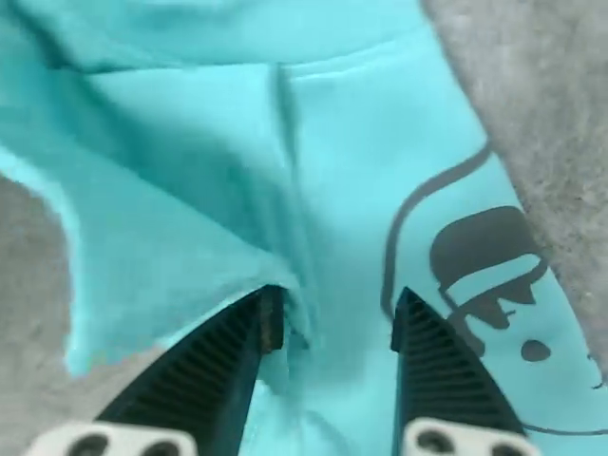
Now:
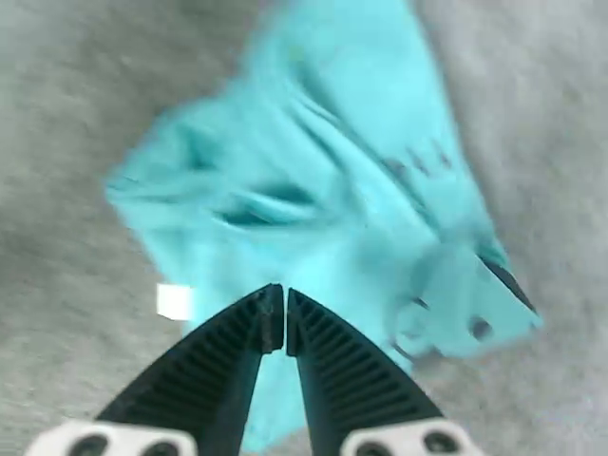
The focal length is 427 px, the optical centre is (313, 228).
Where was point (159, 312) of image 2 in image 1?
hidden
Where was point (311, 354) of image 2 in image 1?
on the gripper
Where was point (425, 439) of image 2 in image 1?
on the gripper
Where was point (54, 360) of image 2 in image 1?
[27, 438]
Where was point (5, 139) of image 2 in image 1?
out of view
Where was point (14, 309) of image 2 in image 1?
out of view
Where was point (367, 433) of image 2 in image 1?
on the gripper
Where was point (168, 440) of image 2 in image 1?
on the gripper
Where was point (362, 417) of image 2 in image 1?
on the gripper
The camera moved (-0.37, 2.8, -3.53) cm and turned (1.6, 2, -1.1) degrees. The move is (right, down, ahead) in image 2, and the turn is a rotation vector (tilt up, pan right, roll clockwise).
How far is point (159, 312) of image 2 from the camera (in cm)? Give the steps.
In image 1: hidden, so can't triangulate
Depth by eye ~ 20.3 cm
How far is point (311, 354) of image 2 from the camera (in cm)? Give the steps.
In image 1: it moves with the camera, so can't triangulate
Depth by eye ~ 10.2 cm
